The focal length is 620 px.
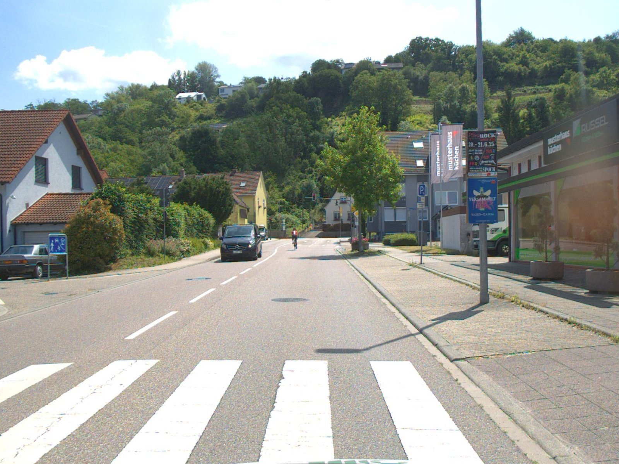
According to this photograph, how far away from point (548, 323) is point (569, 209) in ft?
56.8

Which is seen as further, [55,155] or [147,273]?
[55,155]

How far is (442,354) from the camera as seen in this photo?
25.6 feet

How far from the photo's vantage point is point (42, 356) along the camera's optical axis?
7.97 metres

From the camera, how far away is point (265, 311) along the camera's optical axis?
38.6 feet

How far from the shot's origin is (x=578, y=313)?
9.74m

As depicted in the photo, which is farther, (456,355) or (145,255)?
(145,255)

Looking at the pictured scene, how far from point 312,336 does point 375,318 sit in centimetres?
220

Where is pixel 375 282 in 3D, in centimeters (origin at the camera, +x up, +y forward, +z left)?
(-140, 1825, -192)

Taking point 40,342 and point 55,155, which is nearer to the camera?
point 40,342

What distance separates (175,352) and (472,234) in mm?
28416

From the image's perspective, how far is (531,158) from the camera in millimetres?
23612

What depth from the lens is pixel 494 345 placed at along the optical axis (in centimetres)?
807

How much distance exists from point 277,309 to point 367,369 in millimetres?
5263

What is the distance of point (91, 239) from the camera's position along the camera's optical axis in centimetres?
2576

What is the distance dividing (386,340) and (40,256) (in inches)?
843

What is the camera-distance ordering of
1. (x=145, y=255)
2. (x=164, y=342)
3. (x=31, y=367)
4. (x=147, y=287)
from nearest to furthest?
(x=31, y=367) < (x=164, y=342) < (x=147, y=287) < (x=145, y=255)

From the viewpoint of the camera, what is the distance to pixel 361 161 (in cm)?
3582

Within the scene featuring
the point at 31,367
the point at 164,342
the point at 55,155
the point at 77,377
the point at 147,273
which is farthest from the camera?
the point at 55,155

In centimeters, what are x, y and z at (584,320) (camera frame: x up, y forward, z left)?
(-123, 903, -402)

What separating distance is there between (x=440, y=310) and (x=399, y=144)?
2544 inches

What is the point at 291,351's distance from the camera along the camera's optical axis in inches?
313

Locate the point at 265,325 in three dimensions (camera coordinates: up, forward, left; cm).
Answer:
(-143, 1004, 71)
